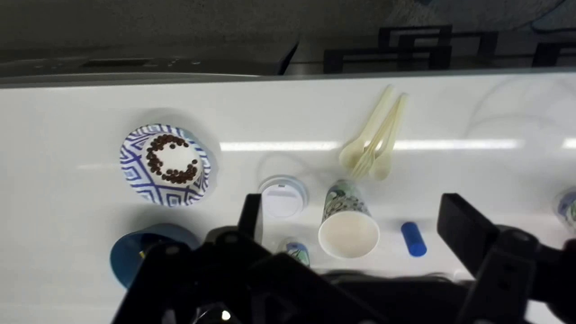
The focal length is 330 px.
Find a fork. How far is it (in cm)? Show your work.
Pixel: (362, 167)
Opposite edges: (355, 179), (396, 112)
Size in pixels = sqrt((396 - 355)**2 + (179 - 112)**2) = 79 px
True size ~ 12.6 cm
Depth = focal length * true size / size in pixels = 330 * 12.6 / 79 = 52.6 cm
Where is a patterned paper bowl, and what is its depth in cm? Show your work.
Pixel: (167, 194)
Opposite edges: (119, 155), (209, 174)
Size in pixels = sqrt((209 - 119)**2 + (174 - 155)**2) = 92 px
True size ~ 14.7 cm
Depth = focal length * true size / size in pixels = 330 * 14.7 / 92 = 52.7 cm
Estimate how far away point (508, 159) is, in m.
0.515
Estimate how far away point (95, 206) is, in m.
0.626
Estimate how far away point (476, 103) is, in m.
0.482
